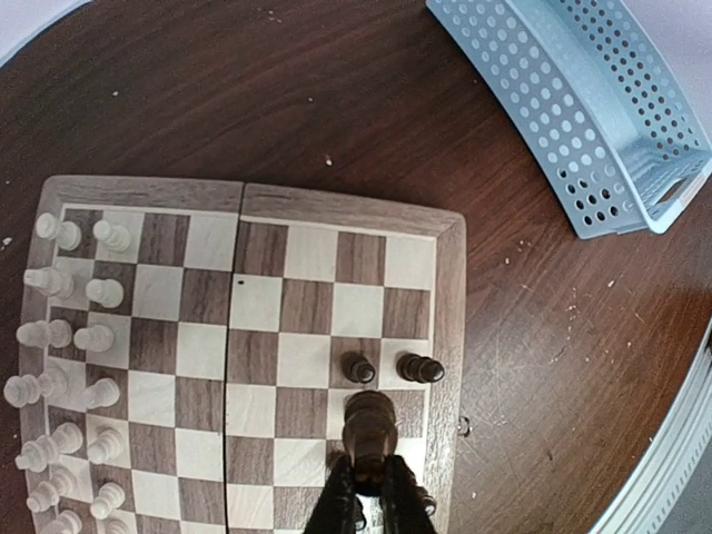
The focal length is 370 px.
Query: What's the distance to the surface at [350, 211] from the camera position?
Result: 22.3 cm
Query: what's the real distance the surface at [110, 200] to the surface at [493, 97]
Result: 31.0 cm
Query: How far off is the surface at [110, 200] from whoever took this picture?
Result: 18.9 cm
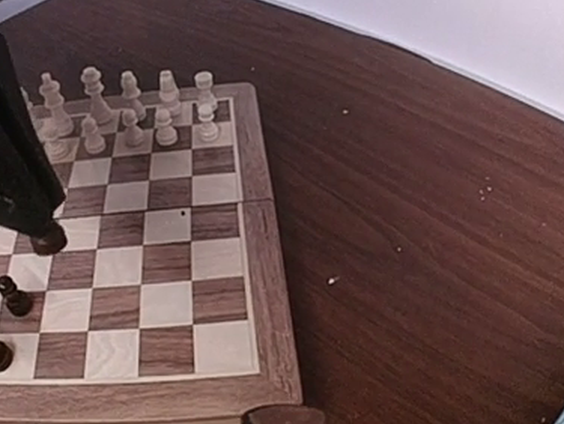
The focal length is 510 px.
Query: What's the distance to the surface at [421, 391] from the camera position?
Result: 27.3 cm
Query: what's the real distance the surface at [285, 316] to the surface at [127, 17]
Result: 46.9 cm
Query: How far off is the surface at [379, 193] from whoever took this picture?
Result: 37.8 cm
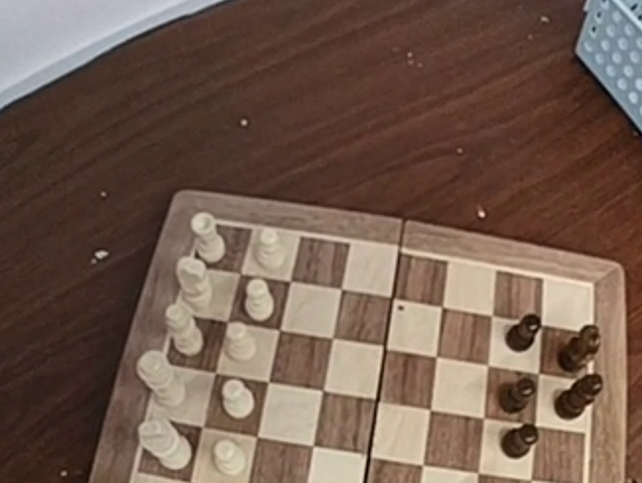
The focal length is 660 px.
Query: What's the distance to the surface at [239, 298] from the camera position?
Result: 37.5 cm
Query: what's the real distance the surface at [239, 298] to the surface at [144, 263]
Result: 7.9 cm
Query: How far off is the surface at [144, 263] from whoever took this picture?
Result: 41.4 cm
